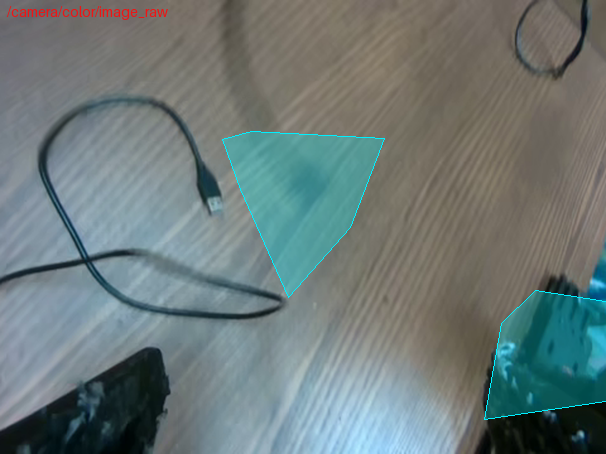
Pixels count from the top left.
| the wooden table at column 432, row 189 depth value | 46 cm. |
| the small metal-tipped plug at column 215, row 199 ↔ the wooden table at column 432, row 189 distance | 24 cm. |
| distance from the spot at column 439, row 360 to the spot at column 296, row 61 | 35 cm. |
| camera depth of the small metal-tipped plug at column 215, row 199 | 37 cm. |
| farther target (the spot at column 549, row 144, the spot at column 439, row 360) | The spot at column 549, row 144. |
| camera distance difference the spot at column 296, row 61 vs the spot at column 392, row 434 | 6 cm. |
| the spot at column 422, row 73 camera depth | 49 cm. |
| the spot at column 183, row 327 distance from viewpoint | 35 cm. |
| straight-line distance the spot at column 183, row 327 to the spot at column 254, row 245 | 9 cm. |
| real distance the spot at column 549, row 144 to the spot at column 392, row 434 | 43 cm. |
